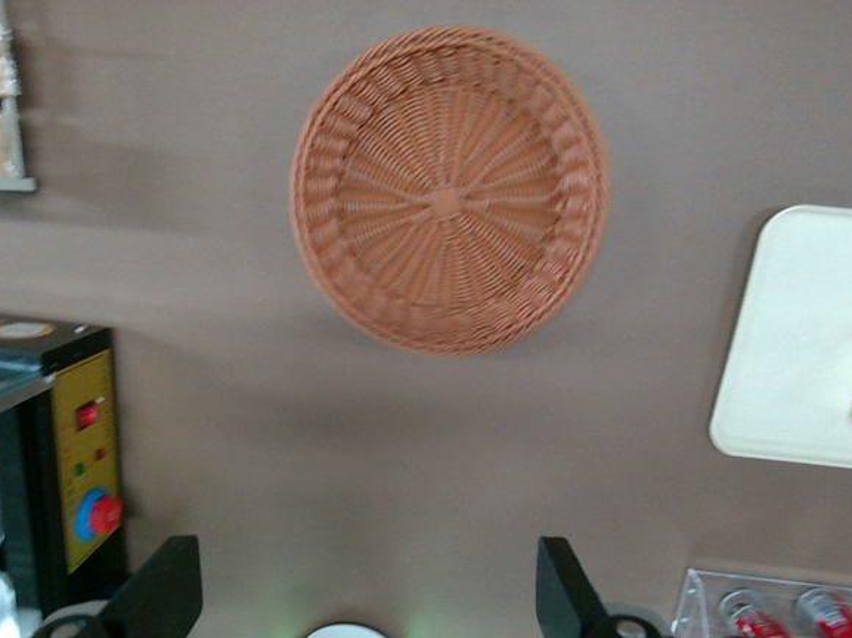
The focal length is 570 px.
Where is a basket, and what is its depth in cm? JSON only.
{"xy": [449, 176], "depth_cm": 56.6}
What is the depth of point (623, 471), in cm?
65.0
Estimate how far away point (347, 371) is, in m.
0.643
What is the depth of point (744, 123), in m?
0.538
